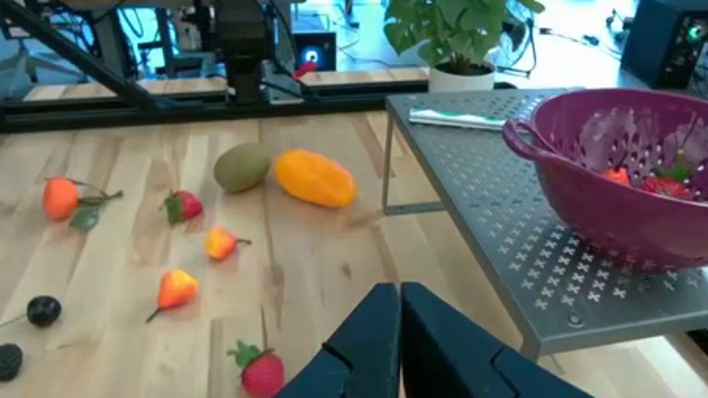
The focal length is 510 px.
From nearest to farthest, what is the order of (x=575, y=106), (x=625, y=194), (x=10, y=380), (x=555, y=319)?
(x=625, y=194) → (x=555, y=319) → (x=575, y=106) → (x=10, y=380)

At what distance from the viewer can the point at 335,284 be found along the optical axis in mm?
477

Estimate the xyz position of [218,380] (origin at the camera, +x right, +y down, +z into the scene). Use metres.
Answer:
(-0.104, 0.139, 0.385)

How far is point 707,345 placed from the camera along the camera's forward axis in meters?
0.411

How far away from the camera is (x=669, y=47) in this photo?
3.042 meters

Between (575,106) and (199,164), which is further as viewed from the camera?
(199,164)

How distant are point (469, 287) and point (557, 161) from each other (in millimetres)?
250

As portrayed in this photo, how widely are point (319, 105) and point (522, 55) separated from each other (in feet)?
10.349

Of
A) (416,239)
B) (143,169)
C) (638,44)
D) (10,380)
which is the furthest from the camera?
(638,44)

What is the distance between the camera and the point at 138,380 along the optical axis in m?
0.383

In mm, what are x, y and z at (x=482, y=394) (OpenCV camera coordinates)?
(15, 24, 60)

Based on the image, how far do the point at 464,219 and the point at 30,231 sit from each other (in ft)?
1.514

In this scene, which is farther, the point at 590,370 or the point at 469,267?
the point at 469,267

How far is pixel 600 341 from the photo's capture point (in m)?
0.256

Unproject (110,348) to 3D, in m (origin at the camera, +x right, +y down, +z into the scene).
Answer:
(-0.198, 0.122, 0.408)

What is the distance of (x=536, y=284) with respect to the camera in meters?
0.282

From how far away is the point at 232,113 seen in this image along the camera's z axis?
2.541 feet

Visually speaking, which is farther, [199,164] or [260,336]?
[199,164]

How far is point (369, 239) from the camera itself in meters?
0.536

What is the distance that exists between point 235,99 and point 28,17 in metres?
0.277

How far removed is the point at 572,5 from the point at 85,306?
16.033 ft

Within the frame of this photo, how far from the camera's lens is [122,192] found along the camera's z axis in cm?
60.4

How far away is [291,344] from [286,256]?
113 mm
